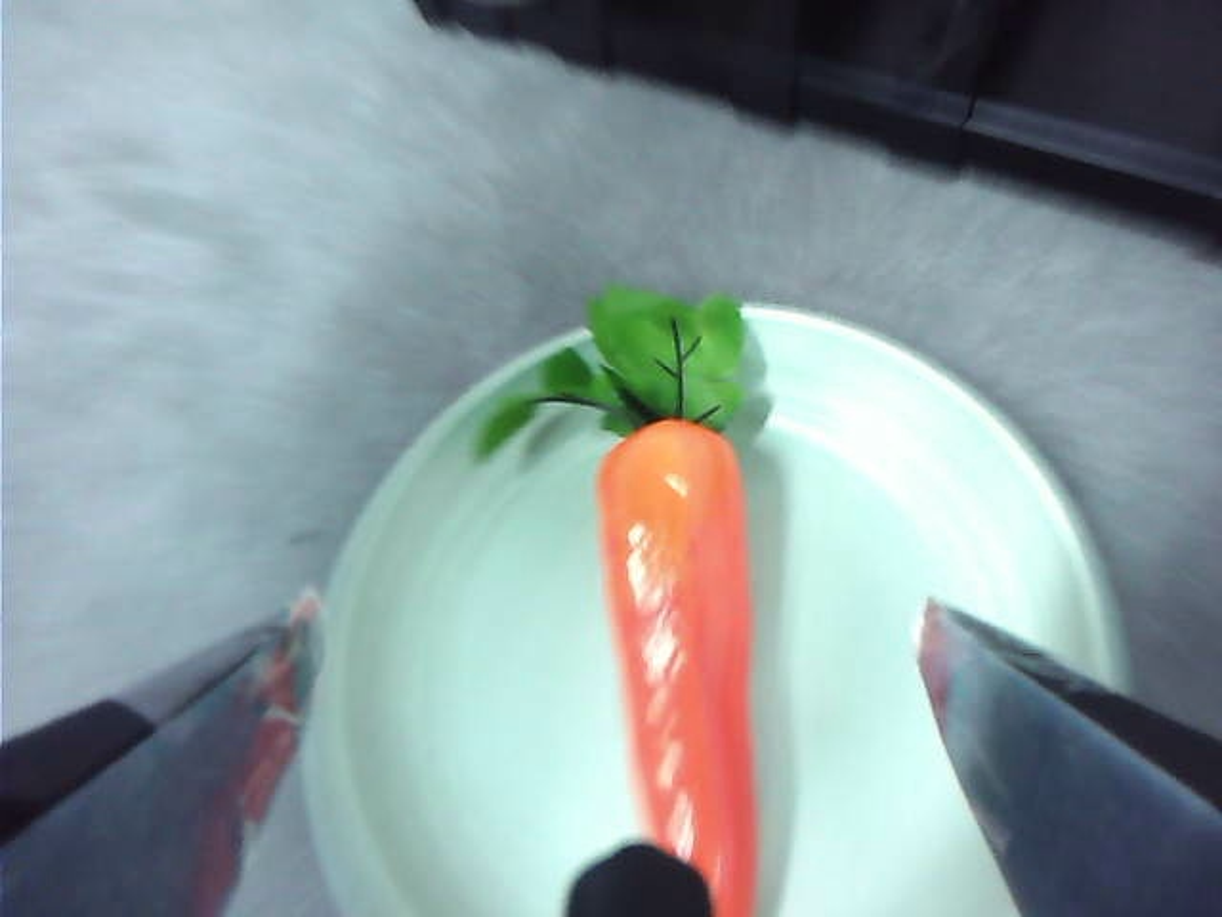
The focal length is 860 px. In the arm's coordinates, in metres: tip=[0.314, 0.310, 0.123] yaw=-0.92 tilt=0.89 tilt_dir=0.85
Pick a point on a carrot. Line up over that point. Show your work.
Carrot: pixel (678, 612)
Spot straight below the gripper: (704, 726)
Error right in the image: about -0.004 m
Error up in the image: about 0.024 m
Image right, in the arm's axes = (cos(yaw), sin(yaw)) = (cos(-0.92), sin(-0.92)) = (0.606, -0.796)
Image up, in the arm's axes = (-sin(yaw), cos(yaw)) = (0.796, 0.606)
Move = error right * image right + error up * image up = -0.004 * (0.606, -0.796) + 0.024 * (0.796, 0.606) = (0.017, 0.018) m
Goal = tip + move = (0.314, 0.310) + (0.017, 0.018) = (0.331, 0.328) m
Length of the move = sqrt(0.017^2 + 0.018^2) = 0.025 m
Lined up before the move (within 0.02 m)? 0.025 >= 0.02, so no
